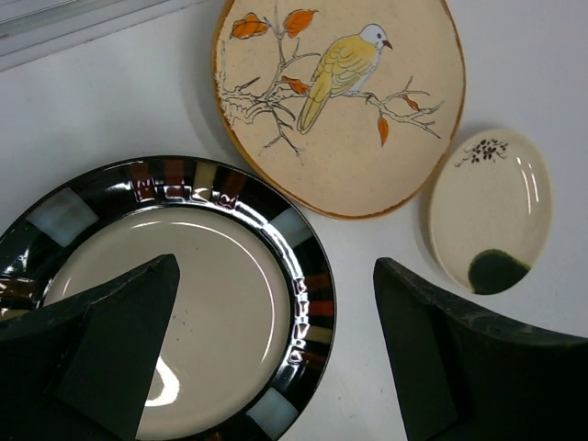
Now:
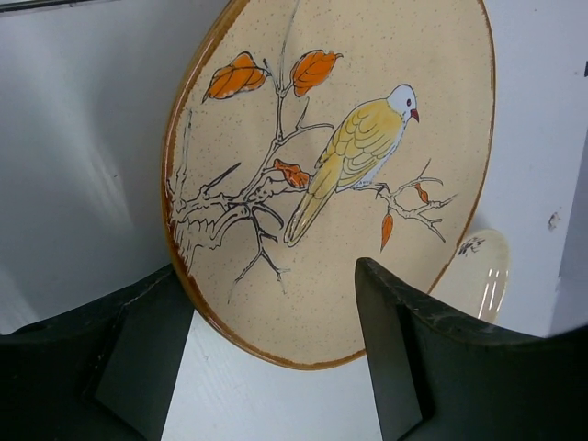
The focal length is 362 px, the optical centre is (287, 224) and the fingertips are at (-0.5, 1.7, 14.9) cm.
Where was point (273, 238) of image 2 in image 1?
[289, 126]
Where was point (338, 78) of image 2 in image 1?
[317, 24]
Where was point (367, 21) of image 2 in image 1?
out of view
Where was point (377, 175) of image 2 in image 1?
[362, 87]
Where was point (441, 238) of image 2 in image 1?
[436, 136]
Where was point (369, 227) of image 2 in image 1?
[366, 125]
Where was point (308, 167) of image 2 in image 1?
[306, 81]
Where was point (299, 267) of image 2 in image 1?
[312, 149]
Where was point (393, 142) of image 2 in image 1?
[372, 64]
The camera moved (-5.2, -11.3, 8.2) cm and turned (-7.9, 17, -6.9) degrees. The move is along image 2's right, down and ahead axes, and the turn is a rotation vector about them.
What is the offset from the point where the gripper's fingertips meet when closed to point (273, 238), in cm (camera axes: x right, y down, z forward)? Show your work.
Match in image 1: (289, 126)
Lens distortion: small
Corrected for the turn = (289, 126) rotated by (7.9, -17, 6.9) degrees = (192, 59)
Parallax in y = 59 − 238 = -179 px
Pixels from centre = 59 − 224 = -165 px
Depth = (focal length × move down − pixels from centre × move ahead) ÷ parallax = (362 × (-11.3) − (-165) × 8.2) ÷ (-179) = (-4090.6 − (-1353)) ÷ (-179) = -2737.6 ÷ (-179) = 15.3 cm
Right of the camera = (x − centre x) × depth ÷ focal length = (273 − 287) × 15.3 ÷ 362 = -0.6 cm
Down from the camera = (y − centre y) × depth ÷ focal length = (238 − 224) × 15.3 ÷ 362 = 0.6 cm
Offset = (right, down, depth) − fingertips = (-0.6, 0.6, 15.3) − (-0.5, 1.7, 14.9) = (-0.1, -1.1, 0.4) cm
Between the fingers? maybe
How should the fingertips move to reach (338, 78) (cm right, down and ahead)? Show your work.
Match in image 1: (317, 24)
Lens distortion: small
Corrected for the turn = (317, 24) rotated by (7.9, -17, 6.9) degrees = (236, -51)
Parallax in y = -51 − 78 = -129 px
Pixels from centre = -51 − 224 = -275 px
Depth = (focal length × move down − pixels from centre × move ahead) ÷ parallax = (362 × (-11.3) − (-275) × 8.2) ÷ (-129) = (-4090.6 − (-2255)) ÷ (-129) = -1835.6 ÷ (-129) = 14.2 cm
Right of the camera = (x − centre x) × depth ÷ focal length = (338 − 287) × 14.2 ÷ 362 = 2.0 cm
Down from the camera = (y − centre y) × depth ÷ focal length = (78 − 224) × 14.2 ÷ 362 = -5.7 cm
Offset = (right, down, depth) − fingertips = (2.0, -5.7, 14.2) − (-0.5, 1.7, 14.9) = (2.5, -7.4, -0.7) cm
Between the fingers? no
